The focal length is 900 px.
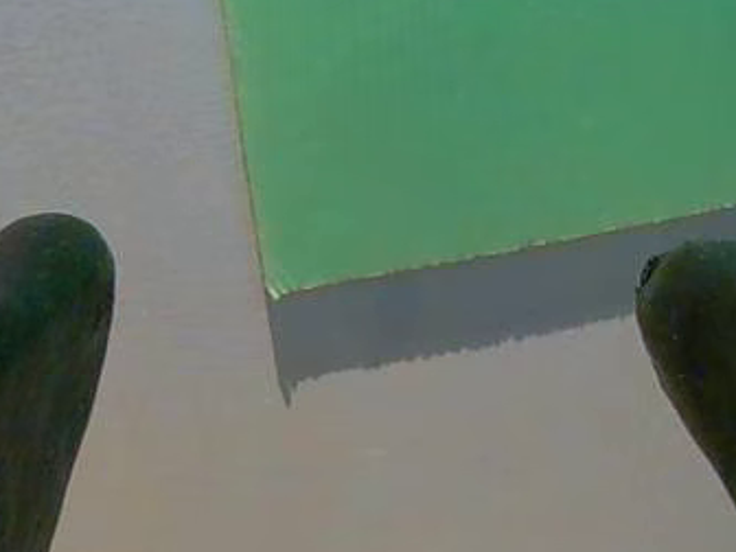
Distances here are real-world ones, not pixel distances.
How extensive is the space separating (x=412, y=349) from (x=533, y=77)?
0.120 m

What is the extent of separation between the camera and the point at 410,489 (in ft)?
1.307

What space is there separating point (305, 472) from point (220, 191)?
5.71 inches

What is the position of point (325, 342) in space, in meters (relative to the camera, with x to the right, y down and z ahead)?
(-0.016, 0.024, 0.329)

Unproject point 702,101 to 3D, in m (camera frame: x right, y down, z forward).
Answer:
(0.106, -0.056, 0.285)

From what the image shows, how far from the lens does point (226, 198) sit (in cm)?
27.9

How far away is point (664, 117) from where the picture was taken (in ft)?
0.938

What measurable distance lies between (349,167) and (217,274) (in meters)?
0.061

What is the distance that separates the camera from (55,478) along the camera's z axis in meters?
0.085

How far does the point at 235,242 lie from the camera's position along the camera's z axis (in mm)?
290

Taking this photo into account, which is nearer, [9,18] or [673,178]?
[9,18]

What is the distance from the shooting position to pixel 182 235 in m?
0.285

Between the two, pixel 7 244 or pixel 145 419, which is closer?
pixel 7 244

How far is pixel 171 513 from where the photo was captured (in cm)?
36.9

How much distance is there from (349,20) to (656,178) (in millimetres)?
123

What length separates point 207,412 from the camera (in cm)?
33.8

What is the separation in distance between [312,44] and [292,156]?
36mm

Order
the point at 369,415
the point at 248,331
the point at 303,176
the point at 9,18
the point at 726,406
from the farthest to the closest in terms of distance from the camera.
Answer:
the point at 369,415
the point at 248,331
the point at 303,176
the point at 9,18
the point at 726,406

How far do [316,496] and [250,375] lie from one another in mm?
80

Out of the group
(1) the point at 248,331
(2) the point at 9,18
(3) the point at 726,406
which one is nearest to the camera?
(3) the point at 726,406

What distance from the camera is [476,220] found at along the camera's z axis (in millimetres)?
293

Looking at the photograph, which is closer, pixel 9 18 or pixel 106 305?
pixel 106 305

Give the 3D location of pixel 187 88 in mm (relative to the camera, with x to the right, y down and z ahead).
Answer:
(-52, -54, 253)
